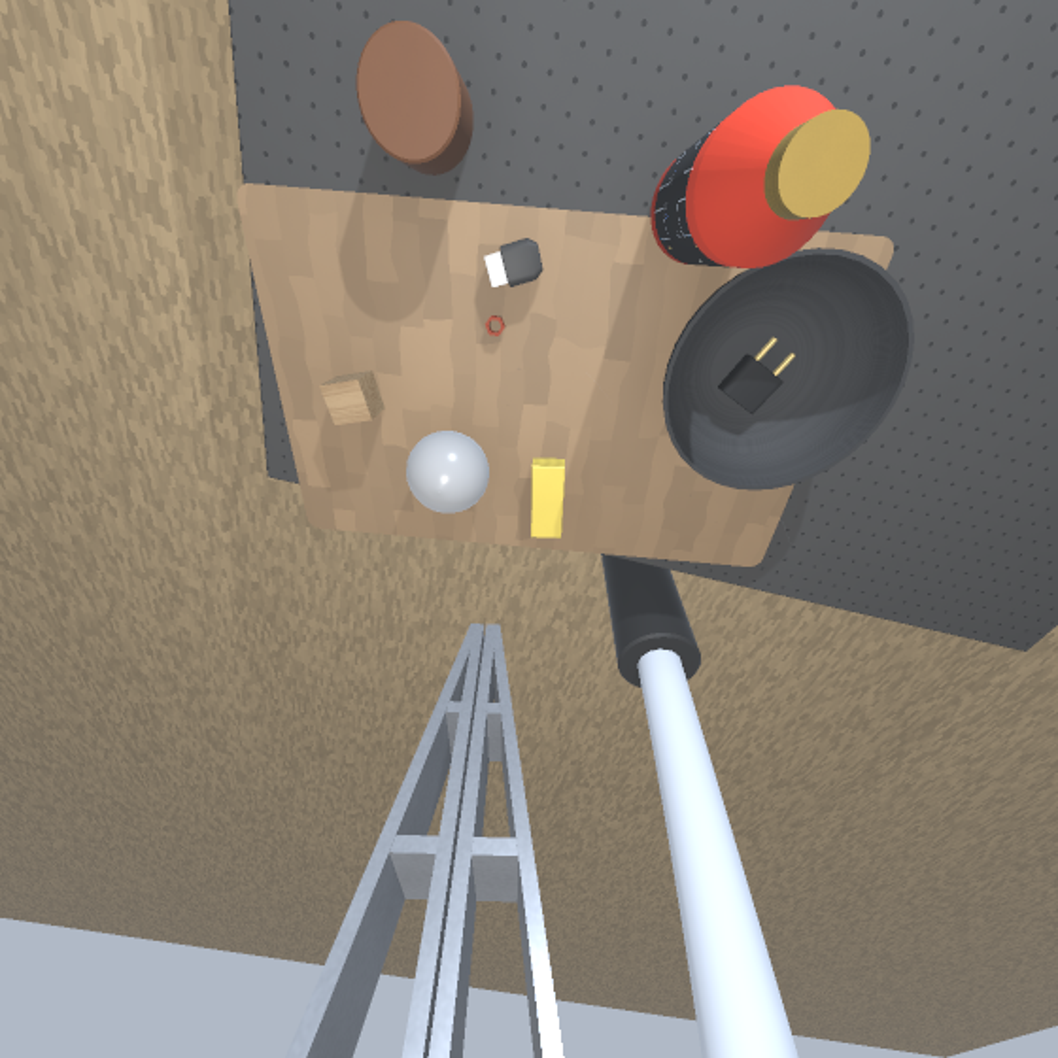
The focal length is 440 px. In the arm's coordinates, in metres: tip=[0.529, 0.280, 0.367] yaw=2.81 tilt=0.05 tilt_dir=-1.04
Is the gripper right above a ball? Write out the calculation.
Ball: pixel (446, 471)
Spot straight below the gripper: (534, 382)
Error right in the picture ~ -0.061 m
Error up in the picture ~ -0.052 m
Picture right, in the arm's axes = (cos(yaw), sin(yaw)) = (cos(2.81), sin(2.81)) = (-0.946, 0.326)
Picture up, in the arm's axes = (-sin(yaw), cos(yaw)) = (-0.326, -0.946)
Move = error right * picture right + error up * picture up = -0.061 * (-0.946, 0.326) + (-0.052) * (-0.326, -0.946) = (0.075, 0.029) m
Goal = tip + move = (0.529, 0.280) + (0.075, 0.029) = (0.604, 0.309) m
Distance to move = sqrt(0.075**2 + 0.029**2) = 0.080 m
Lined up (within 0.02 m)? 0.080 >= 0.02, so no
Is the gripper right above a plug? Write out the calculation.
Plug: pixel (514, 263)
Spot straight below the gripper: (534, 382)
Error right in the picture ~ -0.014 m
Error up in the picture ~ 0.082 m
Picture right, in the arm's axes = (cos(yaw), sin(yaw)) = (cos(2.81), sin(2.81)) = (-0.946, 0.326)
Picture up, in the arm's axes = (-sin(yaw), cos(yaw)) = (-0.326, -0.946)
Move = error right * picture right + error up * picture up = -0.014 * (-0.946, 0.326) + 0.082 * (-0.326, -0.946) = (-0.013, -0.082) m
Goal = tip + move = (0.529, 0.280) + (-0.013, -0.082) = (0.516, 0.198) m
Distance to move = sqrt((-0.013)**2 + (-0.082)**2) = 0.083 m
Lined up (within 0.02 m)? 0.083 >= 0.02, so no
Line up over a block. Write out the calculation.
Block: pixel (546, 497)
Spot straight below the gripper: (534, 382)
Error right in the picture ~ 0.015 m
Error up in the picture ~ -0.093 m
Picture right, in the arm's axes = (cos(yaw), sin(yaw)) = (cos(2.81), sin(2.81)) = (-0.946, 0.326)
Picture up, in the arm's axes = (-sin(yaw), cos(yaw)) = (-0.326, -0.946)
Move = error right * picture right + error up * picture up = 0.015 * (-0.946, 0.326) + (-0.093) * (-0.326, -0.946) = (0.016, 0.093) m
Goal = tip + move = (0.529, 0.280) + (0.016, 0.093) = (0.545, 0.373) m
Distance to move = sqrt(0.016**2 + 0.093**2) = 0.094 m
Lined up to begin with (within 0.02 m)? 0.094 >= 0.02, so no
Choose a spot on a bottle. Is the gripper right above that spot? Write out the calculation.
Bottle: pixel (760, 180)
Spot straight below the gripper: (534, 382)
Error right in the picture ~ 0.092 m
Error up in the picture ~ 0.114 m
Picture right, in the arm's axes = (cos(yaw), sin(yaw)) = (cos(2.81), sin(2.81)) = (-0.946, 0.326)
Picture up, in the arm's axes = (-sin(yaw), cos(yaw)) = (-0.326, -0.946)
Move = error right * picture right + error up * picture up = 0.092 * (-0.946, 0.326) + 0.114 * (-0.326, -0.946) = (-0.124, -0.078) m
Goal = tip + move = (0.529, 0.280) + (-0.124, -0.078) = (0.405, 0.202) m
Distance to move = sqrt((-0.124)**2 + (-0.078)**2) = 0.146 m
Lined up (within 0.02 m)? 0.146 >= 0.02, so no
